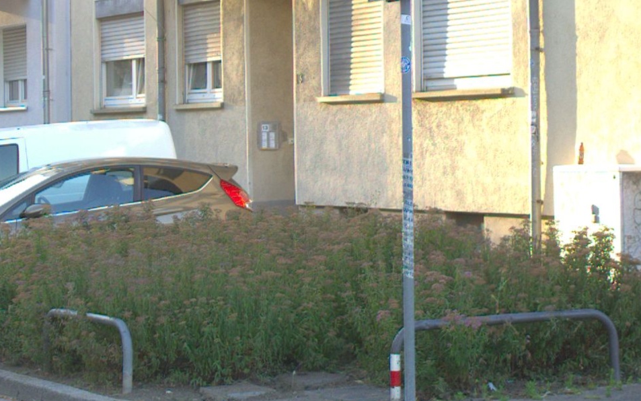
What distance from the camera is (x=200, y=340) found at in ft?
48.7

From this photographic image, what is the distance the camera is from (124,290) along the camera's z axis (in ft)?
49.8

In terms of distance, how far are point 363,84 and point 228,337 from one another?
11914mm

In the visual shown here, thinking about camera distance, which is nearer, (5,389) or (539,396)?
(539,396)

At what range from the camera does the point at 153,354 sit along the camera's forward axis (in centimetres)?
1484

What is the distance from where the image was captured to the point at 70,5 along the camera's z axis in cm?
3469

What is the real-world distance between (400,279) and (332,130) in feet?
39.3

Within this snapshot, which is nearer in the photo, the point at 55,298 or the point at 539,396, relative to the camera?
the point at 539,396

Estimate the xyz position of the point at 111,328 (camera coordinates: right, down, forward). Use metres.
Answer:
(-1.38, 0.84, 15.15)

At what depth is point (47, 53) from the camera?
35.7 meters

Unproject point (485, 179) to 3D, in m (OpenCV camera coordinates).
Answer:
(1.69, -0.21, 23.74)

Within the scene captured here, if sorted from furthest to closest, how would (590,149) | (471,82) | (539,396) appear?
(471,82)
(590,149)
(539,396)

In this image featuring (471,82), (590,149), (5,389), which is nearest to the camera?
(5,389)

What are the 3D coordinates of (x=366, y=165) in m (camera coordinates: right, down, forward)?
(0.52, -0.40, 26.11)

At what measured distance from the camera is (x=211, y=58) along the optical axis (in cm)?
3068

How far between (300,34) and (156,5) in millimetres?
3983

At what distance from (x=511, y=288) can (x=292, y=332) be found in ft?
4.91

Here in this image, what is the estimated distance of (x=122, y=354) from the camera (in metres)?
14.9

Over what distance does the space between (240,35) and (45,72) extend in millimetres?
8269

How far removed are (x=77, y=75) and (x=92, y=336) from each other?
19.7 metres

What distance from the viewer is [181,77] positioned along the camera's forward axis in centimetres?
3100

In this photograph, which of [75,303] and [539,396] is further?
[75,303]

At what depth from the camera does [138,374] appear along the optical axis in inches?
590
